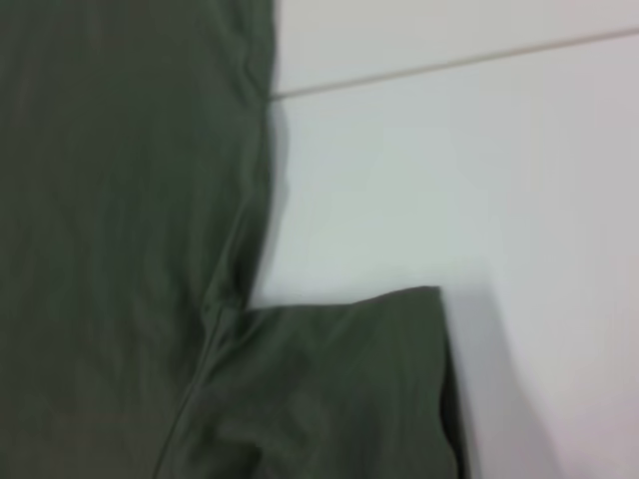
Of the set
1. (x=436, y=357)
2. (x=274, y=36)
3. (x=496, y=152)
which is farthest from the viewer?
(x=274, y=36)

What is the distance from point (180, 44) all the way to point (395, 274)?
199 mm

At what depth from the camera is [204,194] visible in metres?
0.305

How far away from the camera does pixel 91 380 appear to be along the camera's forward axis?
27.2 cm

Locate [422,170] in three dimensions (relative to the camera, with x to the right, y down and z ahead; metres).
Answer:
(0.046, -0.034, 0.285)

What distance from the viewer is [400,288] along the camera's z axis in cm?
26.0

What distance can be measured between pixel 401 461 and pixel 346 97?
0.180 metres

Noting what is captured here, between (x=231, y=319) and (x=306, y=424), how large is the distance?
0.182 ft

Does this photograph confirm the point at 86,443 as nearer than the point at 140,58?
Yes

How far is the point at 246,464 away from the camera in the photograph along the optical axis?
243 millimetres

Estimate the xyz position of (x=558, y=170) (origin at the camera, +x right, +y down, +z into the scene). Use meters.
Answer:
(0.102, -0.032, 0.267)

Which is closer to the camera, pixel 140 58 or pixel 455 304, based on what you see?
pixel 455 304

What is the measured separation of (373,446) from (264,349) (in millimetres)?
60

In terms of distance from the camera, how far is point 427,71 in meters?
0.314

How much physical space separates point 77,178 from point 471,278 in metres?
0.215

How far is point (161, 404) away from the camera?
0.255 meters

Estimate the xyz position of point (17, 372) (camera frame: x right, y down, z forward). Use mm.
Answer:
(-142, 61, 282)

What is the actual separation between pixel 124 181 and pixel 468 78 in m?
0.185

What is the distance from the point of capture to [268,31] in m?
0.348

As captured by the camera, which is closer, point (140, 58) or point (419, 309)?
point (419, 309)

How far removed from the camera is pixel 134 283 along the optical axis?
11.41 inches

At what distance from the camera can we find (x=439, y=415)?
23.5 centimetres

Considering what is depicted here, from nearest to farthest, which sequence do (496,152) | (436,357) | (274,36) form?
(436,357)
(496,152)
(274,36)
